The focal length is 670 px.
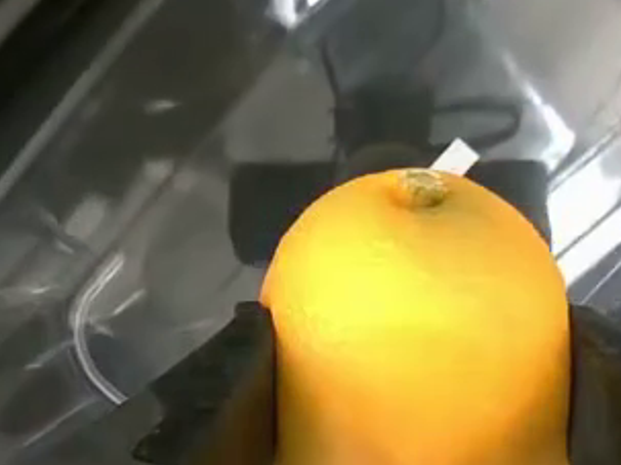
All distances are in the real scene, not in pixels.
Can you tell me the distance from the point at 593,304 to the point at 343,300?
0.145 meters

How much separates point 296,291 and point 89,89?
0.470ft

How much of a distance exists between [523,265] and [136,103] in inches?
5.94

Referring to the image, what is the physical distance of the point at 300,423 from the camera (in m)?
0.093

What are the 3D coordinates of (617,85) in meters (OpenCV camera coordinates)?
(0.093, -0.045, 0.194)

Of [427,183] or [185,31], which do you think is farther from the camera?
[185,31]

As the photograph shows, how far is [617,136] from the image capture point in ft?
0.643

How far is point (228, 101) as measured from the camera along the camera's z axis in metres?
0.207

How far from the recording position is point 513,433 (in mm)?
87

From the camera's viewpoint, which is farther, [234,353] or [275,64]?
[275,64]

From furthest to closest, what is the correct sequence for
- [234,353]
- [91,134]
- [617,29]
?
[91,134] > [617,29] > [234,353]

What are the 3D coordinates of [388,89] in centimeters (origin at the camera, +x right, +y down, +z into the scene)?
(2.4, -4.4, 20.1)

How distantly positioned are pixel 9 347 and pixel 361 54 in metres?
0.151

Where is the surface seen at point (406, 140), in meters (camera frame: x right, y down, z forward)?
(0.030, -0.028, 0.203)

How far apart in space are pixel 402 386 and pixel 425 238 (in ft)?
0.068

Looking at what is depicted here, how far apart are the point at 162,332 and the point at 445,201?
0.145 metres

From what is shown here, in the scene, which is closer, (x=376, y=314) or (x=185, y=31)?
(x=376, y=314)

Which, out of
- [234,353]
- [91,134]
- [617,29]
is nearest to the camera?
[234,353]

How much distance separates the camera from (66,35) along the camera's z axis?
8.21 inches

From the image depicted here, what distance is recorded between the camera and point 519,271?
0.092 metres

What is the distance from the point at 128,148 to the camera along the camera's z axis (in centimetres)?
21.3

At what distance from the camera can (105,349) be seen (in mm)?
225

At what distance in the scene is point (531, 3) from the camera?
0.192m
